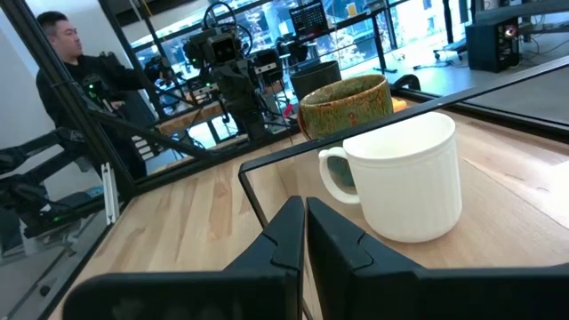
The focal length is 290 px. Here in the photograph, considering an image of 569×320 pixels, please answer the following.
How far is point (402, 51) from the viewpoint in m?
4.474

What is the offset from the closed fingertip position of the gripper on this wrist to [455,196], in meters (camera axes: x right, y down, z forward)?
(0.141, 0.013, 0.144)

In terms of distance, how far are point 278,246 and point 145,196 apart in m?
0.737

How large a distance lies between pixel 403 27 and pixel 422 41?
0.402 m

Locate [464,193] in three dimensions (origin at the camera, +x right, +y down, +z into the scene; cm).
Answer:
(21.7, 3.9, 34.5)

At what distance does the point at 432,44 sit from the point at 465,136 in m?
4.750

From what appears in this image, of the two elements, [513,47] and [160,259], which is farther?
[513,47]

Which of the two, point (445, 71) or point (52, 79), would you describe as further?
point (445, 71)

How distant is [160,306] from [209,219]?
49.0 cm

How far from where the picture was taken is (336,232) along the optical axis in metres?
0.077

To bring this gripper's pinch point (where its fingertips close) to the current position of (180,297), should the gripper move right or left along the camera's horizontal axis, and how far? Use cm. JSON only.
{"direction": "left", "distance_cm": 2.3}

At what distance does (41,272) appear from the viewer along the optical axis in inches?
69.12

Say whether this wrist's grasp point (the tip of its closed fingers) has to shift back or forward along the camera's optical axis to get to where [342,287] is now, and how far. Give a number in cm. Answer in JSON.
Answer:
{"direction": "back", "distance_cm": 4.1}

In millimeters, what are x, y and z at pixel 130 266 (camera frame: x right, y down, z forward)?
(-241, 166, 451)

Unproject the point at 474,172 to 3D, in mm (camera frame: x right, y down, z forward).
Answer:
(248, 16, 374)

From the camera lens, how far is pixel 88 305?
35 millimetres

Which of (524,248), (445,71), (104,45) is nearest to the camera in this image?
(524,248)

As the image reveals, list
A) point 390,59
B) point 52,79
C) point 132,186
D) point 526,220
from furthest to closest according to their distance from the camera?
1. point 390,59
2. point 132,186
3. point 52,79
4. point 526,220

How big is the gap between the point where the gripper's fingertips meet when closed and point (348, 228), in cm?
3.0

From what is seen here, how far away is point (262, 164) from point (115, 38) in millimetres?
3606

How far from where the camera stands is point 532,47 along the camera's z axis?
3327 mm

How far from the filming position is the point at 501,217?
0.296 m

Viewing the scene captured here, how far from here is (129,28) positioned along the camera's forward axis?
10.326ft

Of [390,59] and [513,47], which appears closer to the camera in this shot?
[513,47]

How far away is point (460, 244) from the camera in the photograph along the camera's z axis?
28.5cm

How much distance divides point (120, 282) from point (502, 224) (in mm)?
353

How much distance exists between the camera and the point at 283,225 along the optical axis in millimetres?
80
